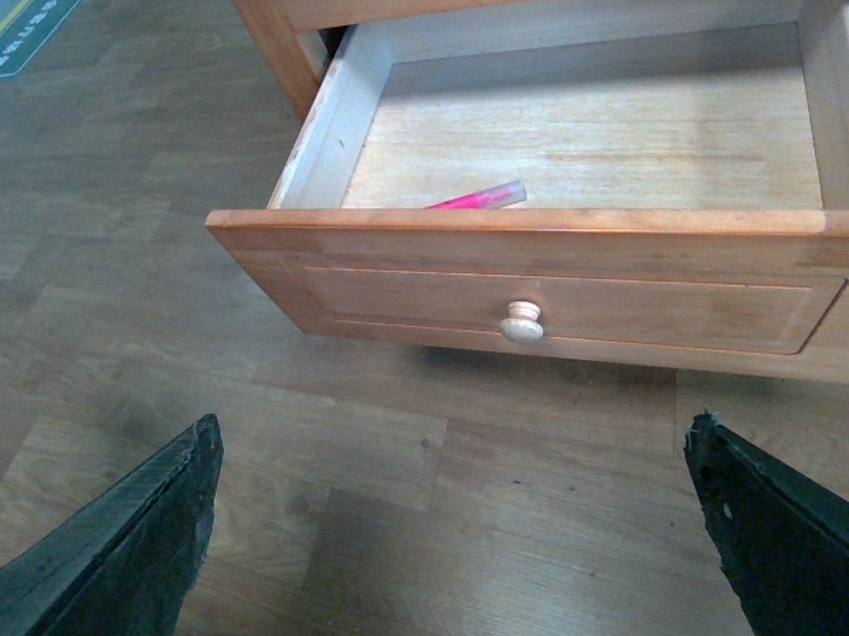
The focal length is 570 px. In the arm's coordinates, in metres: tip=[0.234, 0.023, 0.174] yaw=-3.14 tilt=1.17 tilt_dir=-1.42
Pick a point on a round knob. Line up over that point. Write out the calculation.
Round knob: pixel (520, 323)
Where the gripper would land: below the image
Offset right in the image ≈ 0.005 m
Offset up in the image ≈ 0.133 m
Image right, in the arm's axes = (cos(yaw), sin(yaw)) = (cos(-3.14), sin(-3.14)) = (-1.000, -0.002)
Image up, in the arm's axes = (-sin(yaw), cos(yaw)) = (0.002, -1.000)
Move = offset right × image right + offset up × image up = 0.005 × (-1.000, -0.002) + 0.133 × (0.002, -1.000) = (-0.005, -0.133) m
Target = tip + move = (0.234, 0.023) + (-0.005, -0.133) = (0.229, -0.110) m
Distance to move = √((-0.005)² + (-0.133)²) = 0.133 m
Lined up before moving (within 0.02 m)? 0.133 ≥ 0.02, so no
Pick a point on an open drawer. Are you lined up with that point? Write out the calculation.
Open drawer: pixel (539, 221)
Where the gripper would land: below the image
Offset right in the image ≈ 0.024 m
Offset up in the image ≈ 0.143 m
Image right, in the arm's axes = (cos(yaw), sin(yaw)) = (cos(-3.14), sin(-3.14)) = (-1.000, -0.002)
Image up, in the arm's axes = (-sin(yaw), cos(yaw)) = (0.002, -1.000)
Move = offset right × image right + offset up × image up = 0.024 × (-1.000, -0.002) + 0.143 × (0.002, -1.000) = (-0.024, -0.143) m
Target = tip + move = (0.234, 0.023) + (-0.024, -0.143) = (0.210, -0.120) m
Distance to move = √((-0.024)² + (-0.143)²) = 0.145 m
Lined up (within 0.02 m)? 0.145 ≥ 0.02, so no
